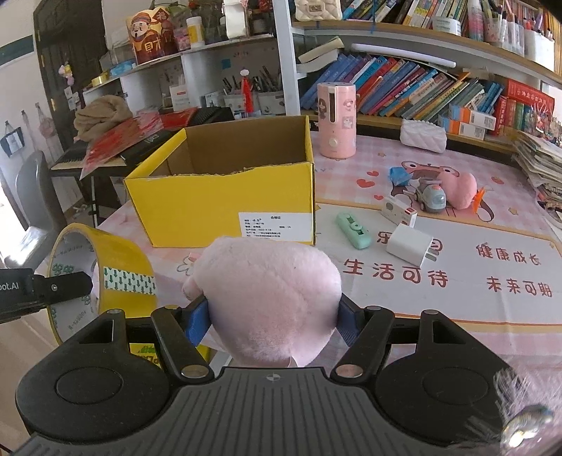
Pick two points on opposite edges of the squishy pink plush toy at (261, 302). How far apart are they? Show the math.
Physical size ≈ 6.0 cm
Endpoints: (208, 300), (338, 305)
Size in the image = √((338 − 208)² + (305 − 300)²) = 130 px
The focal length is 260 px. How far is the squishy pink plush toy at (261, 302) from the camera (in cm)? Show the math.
Depth = focal length × physical size / size in the image = 260 × 6.0 / 130 = 12.0 cm
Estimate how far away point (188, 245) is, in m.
0.35
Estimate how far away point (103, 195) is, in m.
1.62
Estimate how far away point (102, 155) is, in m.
0.74
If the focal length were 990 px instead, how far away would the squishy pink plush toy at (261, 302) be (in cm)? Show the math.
Depth = focal length × physical size / size in the image = 990 × 6.0 / 130 = 45.7 cm
